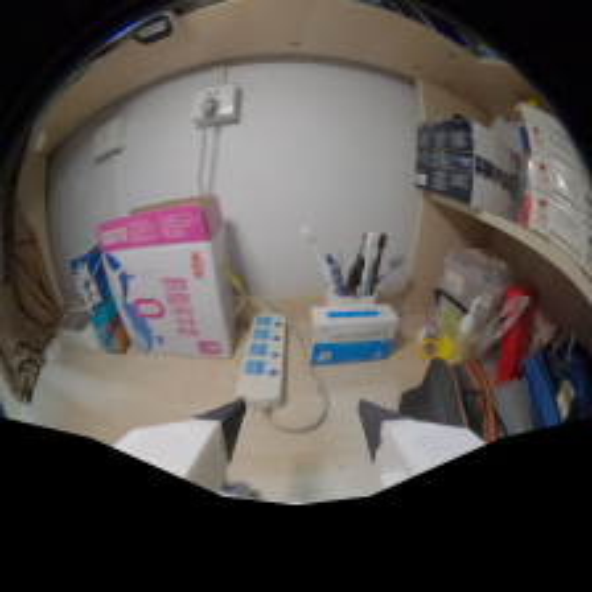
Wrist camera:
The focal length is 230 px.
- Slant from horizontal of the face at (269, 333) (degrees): 2
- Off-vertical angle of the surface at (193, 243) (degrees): 2
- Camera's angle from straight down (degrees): 59
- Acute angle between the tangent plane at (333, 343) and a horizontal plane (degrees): 89
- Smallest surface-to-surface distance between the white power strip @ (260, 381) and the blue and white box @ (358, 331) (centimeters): 4.9
